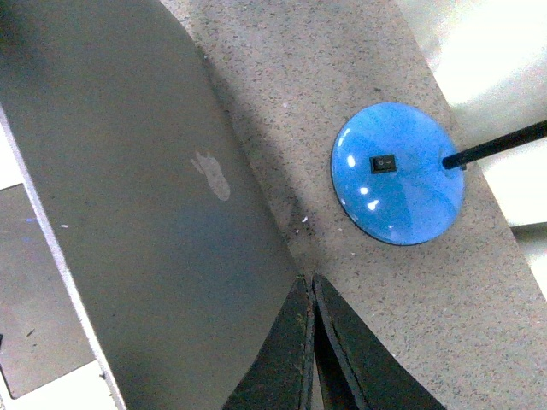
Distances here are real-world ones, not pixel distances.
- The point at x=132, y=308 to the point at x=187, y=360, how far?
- Estimated: 2.1cm.
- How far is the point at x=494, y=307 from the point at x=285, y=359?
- It's about 35.0cm.
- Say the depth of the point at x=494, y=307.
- The depth is 33.3cm.
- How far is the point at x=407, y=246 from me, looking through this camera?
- 32.3cm from the camera.
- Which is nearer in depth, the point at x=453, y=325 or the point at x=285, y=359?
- The nearer one is the point at x=285, y=359.
